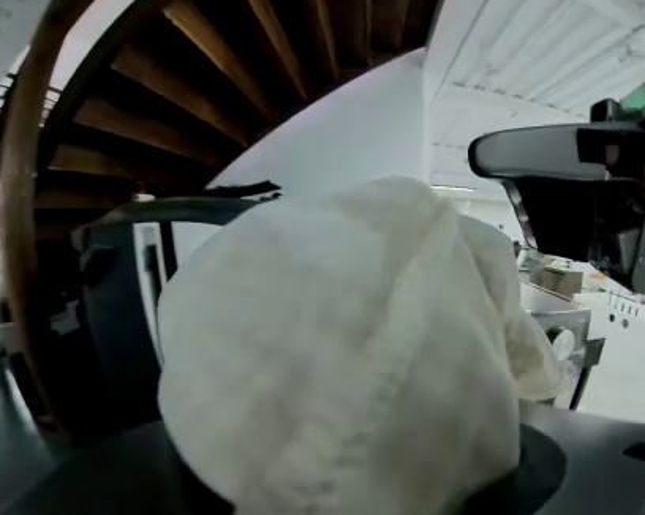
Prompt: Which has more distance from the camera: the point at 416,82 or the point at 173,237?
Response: point at 416,82

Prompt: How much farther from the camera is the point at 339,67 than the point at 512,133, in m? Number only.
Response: 1.45

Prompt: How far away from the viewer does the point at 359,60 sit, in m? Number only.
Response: 1.46

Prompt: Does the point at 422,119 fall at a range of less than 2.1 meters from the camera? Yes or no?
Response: yes

